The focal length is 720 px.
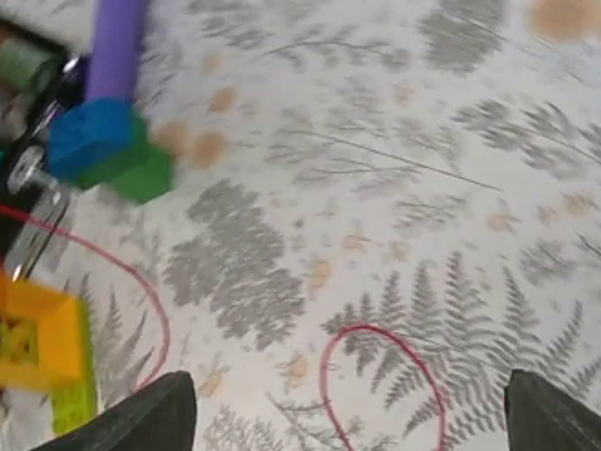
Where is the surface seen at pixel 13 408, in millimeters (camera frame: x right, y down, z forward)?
(-210, 135, 531)

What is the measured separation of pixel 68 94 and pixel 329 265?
280 millimetres

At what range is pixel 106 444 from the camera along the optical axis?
100mm

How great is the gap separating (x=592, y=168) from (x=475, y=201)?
0.06 meters

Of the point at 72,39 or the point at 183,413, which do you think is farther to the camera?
the point at 72,39

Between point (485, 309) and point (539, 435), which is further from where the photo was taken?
point (485, 309)

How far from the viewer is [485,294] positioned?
367 millimetres

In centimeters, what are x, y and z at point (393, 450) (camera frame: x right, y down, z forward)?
(4.9, 11.7, 36.3)

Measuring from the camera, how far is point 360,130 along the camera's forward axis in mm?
450

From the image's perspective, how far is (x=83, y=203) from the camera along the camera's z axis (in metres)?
0.57

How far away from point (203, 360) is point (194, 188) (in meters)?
0.12

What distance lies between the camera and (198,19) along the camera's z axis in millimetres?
573

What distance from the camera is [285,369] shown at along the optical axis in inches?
16.40

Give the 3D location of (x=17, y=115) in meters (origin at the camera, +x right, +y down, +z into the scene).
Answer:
(-0.223, -0.085, 0.595)

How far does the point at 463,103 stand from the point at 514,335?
14.2cm

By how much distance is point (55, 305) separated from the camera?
51.4 centimetres

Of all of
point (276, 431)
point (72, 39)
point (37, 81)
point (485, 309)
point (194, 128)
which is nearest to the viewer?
point (485, 309)

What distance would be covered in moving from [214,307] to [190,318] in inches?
0.77

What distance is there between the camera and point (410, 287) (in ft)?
1.29

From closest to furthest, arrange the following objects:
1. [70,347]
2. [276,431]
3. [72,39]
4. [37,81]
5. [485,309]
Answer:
[485,309]
[276,431]
[70,347]
[37,81]
[72,39]

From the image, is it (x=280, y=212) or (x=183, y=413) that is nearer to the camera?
(x=183, y=413)

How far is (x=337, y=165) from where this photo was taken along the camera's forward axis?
1.478ft

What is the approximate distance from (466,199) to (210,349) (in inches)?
7.23
